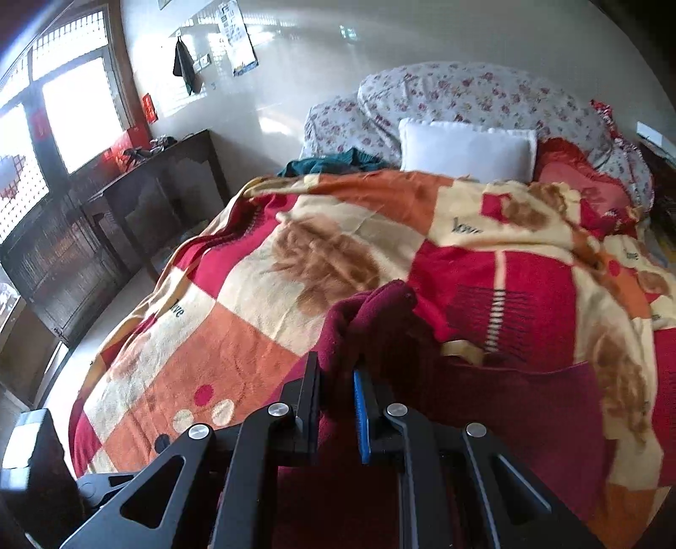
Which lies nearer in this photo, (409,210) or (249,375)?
(249,375)

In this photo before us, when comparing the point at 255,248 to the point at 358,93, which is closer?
the point at 255,248

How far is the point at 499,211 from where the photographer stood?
1.144 ft

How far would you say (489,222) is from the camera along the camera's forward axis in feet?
1.165

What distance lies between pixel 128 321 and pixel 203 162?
150.8 cm

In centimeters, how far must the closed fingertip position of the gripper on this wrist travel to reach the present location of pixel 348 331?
2.4

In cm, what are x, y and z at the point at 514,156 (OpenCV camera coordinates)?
(47.4, -35.4, 48.7)

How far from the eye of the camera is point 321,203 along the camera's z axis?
18.01 inches

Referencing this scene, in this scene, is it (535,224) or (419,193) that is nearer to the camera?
(535,224)

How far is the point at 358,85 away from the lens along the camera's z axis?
34.64 inches

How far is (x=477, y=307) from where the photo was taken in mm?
288

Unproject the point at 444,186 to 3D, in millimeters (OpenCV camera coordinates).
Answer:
(201, -189, 412)

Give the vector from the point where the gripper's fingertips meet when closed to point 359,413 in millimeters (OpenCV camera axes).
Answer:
(8, 4, -51)

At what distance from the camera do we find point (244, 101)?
1140 mm

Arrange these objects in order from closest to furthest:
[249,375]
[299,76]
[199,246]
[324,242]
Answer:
[249,375] < [324,242] < [199,246] < [299,76]

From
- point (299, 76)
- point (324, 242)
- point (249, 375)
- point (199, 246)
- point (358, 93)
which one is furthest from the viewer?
point (299, 76)

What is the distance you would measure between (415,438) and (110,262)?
2.431 m

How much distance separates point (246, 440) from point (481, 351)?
0.239 m

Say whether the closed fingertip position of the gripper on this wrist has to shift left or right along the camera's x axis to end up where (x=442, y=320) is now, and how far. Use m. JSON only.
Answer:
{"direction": "right", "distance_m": 0.125}

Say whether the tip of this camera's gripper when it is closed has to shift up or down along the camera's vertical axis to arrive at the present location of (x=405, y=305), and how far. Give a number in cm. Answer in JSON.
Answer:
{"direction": "up", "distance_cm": 2.9}

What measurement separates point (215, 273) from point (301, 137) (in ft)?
3.673

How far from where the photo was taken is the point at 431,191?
416mm

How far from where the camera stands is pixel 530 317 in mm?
245

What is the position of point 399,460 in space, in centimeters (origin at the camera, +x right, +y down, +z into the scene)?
(1.9, 4.9, 6.3)

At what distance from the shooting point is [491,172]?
51.8 centimetres

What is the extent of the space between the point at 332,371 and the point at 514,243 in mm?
373

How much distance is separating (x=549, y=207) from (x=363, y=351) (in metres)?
0.466
